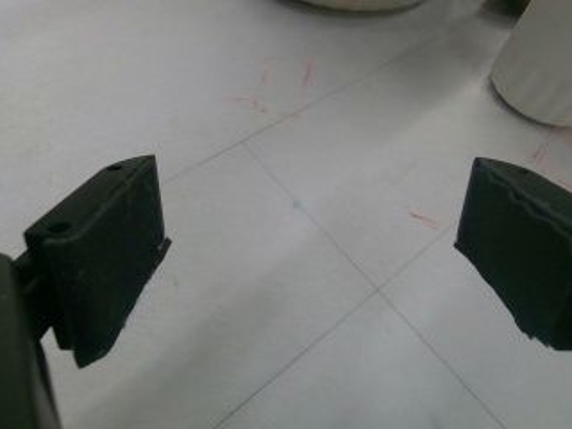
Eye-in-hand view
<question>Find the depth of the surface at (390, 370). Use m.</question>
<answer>0.138 m.</answer>
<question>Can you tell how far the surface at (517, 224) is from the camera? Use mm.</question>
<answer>80 mm.</answer>
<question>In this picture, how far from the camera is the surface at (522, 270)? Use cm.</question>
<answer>7.9 cm.</answer>
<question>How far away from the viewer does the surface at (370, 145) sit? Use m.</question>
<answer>0.192 m.</answer>
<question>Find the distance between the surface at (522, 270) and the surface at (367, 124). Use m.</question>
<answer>0.133 m.</answer>
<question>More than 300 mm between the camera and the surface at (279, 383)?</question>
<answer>Nope.</answer>
